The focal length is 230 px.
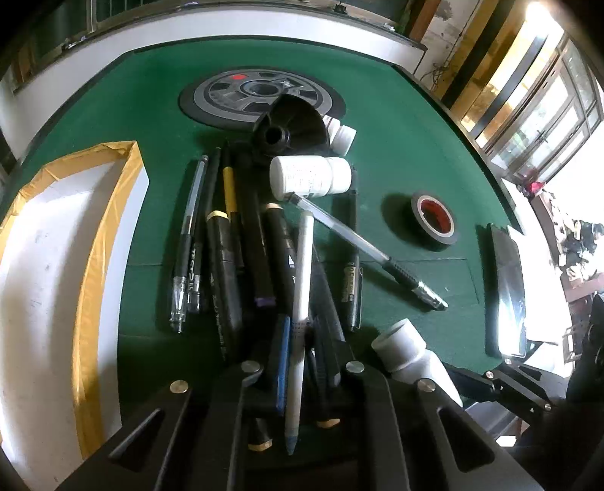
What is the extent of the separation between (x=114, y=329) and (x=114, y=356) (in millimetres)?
16

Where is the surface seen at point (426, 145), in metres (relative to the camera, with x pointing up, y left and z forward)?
(0.154, -0.187, 0.293)

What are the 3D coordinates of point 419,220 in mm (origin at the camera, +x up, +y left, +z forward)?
(23, -103, 185)

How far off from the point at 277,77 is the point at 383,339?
0.38m

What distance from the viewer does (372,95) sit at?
0.34 meters

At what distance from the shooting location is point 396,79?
0.46 metres

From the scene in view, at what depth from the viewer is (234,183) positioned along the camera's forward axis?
0.17 m

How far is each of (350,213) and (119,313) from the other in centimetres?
18.5

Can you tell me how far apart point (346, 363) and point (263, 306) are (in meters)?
0.06

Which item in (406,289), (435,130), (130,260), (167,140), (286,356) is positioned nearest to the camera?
(286,356)

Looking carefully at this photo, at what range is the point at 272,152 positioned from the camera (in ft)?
0.56

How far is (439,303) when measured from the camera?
15.6cm

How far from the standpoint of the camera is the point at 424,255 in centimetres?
18.8

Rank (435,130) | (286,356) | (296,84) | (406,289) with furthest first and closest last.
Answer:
(435,130) > (296,84) > (406,289) > (286,356)

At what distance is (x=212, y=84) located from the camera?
26.3 centimetres

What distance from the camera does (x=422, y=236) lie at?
0.20 m

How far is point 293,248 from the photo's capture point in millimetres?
149

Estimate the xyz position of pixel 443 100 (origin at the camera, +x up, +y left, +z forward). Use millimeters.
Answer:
(1017, -975, 1158)

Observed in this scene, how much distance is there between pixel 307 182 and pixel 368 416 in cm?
14.5

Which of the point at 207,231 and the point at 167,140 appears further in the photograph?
the point at 167,140

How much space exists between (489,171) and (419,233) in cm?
31.3

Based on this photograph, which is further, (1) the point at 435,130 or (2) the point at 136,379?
(1) the point at 435,130

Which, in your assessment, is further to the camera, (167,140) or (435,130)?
(435,130)
